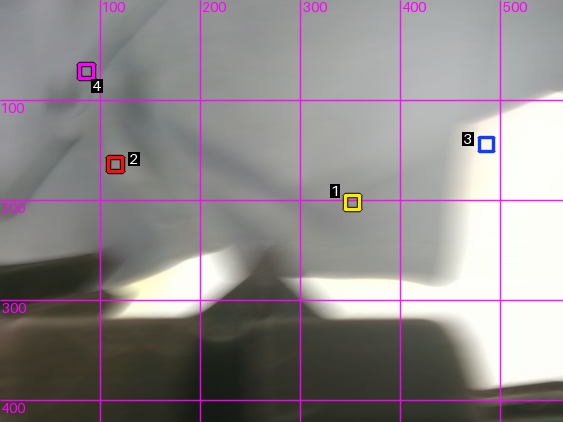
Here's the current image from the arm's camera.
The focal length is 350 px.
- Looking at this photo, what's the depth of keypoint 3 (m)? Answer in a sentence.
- Keypoint 3 lies at roughly 0.142 meters from the camera.
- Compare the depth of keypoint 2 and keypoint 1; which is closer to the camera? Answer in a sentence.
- Comparing how far keypoint 2 and keypoint 1 are from the camera, the nearer is keypoint 1.
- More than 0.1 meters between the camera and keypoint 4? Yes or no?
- yes
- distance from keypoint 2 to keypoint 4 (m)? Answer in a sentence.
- The actual distance between keypoint 2 and keypoint 4 is close to 0.053 meters.
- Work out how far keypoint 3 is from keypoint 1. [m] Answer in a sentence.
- Measured in 3D, the distance from keypoint 3 to keypoint 1 is 0.061 meters.
